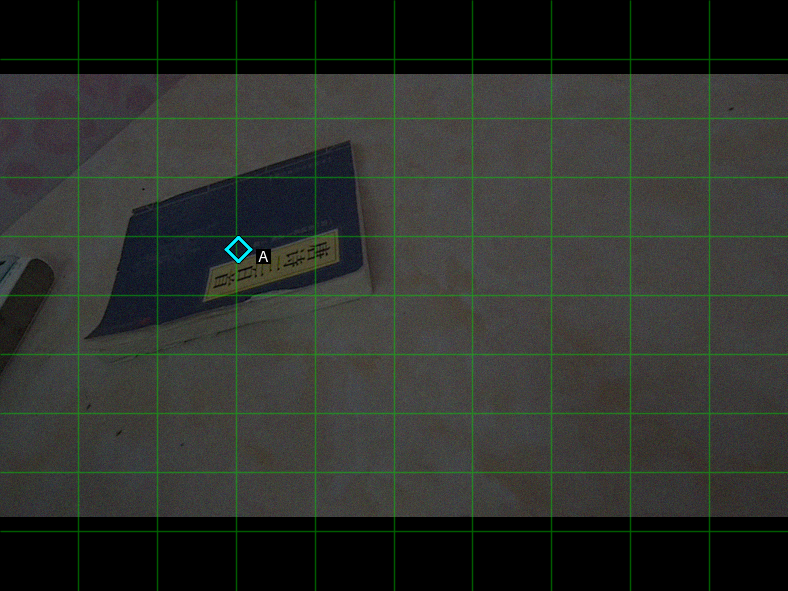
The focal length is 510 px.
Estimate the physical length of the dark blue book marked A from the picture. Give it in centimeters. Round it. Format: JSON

{"result_cm": 18}

